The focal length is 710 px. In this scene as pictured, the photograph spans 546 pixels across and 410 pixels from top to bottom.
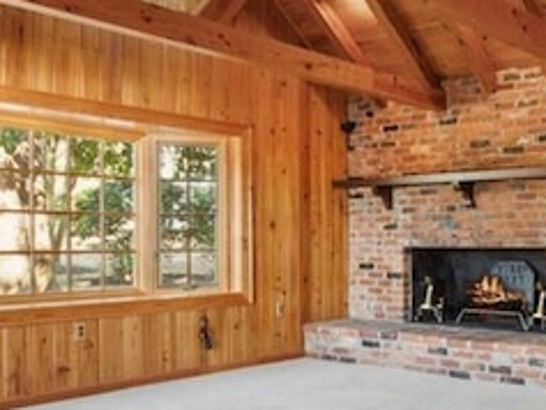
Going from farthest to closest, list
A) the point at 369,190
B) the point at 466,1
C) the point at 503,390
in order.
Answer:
the point at 369,190, the point at 503,390, the point at 466,1

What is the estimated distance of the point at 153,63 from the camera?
5.76m

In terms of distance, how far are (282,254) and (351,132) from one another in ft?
4.75

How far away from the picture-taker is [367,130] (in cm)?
688

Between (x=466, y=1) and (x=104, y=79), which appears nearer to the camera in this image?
(x=466, y=1)

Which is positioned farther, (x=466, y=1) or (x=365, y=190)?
(x=365, y=190)

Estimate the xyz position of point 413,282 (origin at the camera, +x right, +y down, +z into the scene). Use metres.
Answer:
(1.31, 0.72, 6.50)

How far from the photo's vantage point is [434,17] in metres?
5.68

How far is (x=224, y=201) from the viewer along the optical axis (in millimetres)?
6271

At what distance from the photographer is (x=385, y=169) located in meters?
6.68

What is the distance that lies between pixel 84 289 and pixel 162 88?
1599mm

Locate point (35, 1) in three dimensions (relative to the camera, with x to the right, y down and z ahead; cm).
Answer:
(-112, -101, 397)

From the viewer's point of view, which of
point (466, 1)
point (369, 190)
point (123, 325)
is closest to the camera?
point (466, 1)

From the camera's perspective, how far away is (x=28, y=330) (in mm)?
5214

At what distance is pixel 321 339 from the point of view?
21.0ft

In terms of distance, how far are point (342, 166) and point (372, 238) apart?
76 centimetres

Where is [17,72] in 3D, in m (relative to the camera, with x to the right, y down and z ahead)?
(-1.57, -0.85, 5.19)

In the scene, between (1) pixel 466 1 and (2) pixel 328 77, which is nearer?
(1) pixel 466 1

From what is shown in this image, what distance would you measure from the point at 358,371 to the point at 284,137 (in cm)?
219

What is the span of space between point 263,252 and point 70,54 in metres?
2.14

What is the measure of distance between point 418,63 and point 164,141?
2177 mm

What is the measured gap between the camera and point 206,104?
601 cm

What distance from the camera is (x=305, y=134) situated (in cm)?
667
